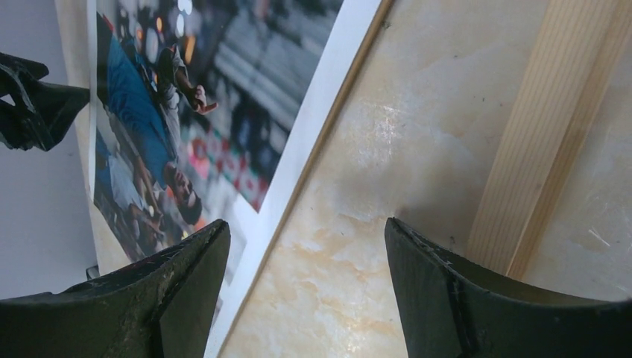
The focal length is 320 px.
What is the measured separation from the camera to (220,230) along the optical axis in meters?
0.131

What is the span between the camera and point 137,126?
0.302 metres

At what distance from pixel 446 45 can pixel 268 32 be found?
0.095 m

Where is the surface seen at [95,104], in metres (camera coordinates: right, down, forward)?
(-0.254, -0.088, 0.366)

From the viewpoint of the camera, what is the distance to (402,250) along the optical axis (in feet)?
0.407

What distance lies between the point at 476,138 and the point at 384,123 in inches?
1.52

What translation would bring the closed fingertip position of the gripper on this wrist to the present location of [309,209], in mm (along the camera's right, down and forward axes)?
(0, -4, 35)

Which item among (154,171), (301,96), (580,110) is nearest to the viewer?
(580,110)

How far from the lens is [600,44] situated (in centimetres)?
9.4

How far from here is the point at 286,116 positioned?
0.178 metres

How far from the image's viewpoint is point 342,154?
16.2 cm

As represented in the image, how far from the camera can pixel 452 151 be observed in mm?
127

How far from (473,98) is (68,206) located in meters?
0.610

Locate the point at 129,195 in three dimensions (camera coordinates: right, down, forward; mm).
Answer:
(-206, 16, 352)

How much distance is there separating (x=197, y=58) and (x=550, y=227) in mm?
218

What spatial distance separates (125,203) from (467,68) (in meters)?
0.378

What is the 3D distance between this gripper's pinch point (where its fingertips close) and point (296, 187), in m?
0.042

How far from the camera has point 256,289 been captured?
0.771 feet

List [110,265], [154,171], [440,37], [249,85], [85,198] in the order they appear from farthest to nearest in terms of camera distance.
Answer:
[85,198] → [110,265] → [154,171] → [249,85] → [440,37]

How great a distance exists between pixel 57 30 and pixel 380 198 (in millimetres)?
524

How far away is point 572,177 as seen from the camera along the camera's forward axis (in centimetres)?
10.4

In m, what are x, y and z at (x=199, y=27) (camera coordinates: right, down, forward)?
(-0.077, -0.100, 0.210)

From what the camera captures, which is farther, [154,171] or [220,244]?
[154,171]

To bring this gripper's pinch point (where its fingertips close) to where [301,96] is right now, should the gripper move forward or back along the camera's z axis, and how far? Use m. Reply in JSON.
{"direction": "forward", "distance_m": 0.020}

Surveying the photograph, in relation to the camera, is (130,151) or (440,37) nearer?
(440,37)

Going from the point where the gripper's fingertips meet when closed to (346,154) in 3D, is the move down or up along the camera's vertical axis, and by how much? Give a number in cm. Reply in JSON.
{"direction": "up", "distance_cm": 3.4}

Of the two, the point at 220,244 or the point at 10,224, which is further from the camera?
the point at 10,224
